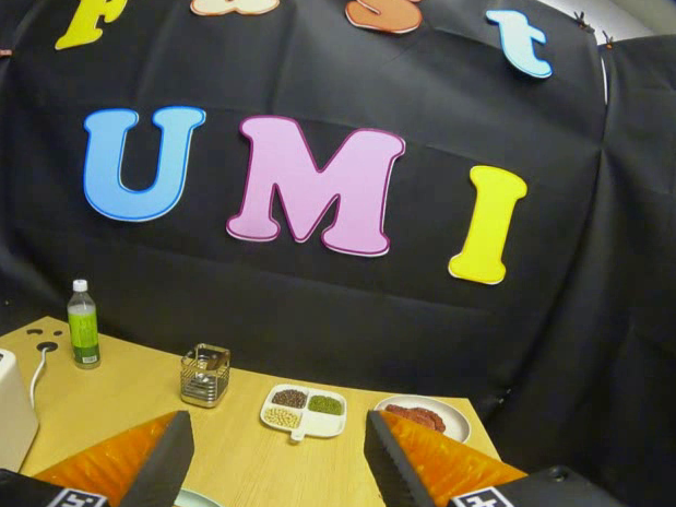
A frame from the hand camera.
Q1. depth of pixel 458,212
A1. approximately 74.9 cm

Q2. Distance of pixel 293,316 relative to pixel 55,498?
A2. approximately 73.4 cm

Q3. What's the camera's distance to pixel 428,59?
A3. approximately 68.7 cm

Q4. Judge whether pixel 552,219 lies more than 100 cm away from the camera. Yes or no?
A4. no

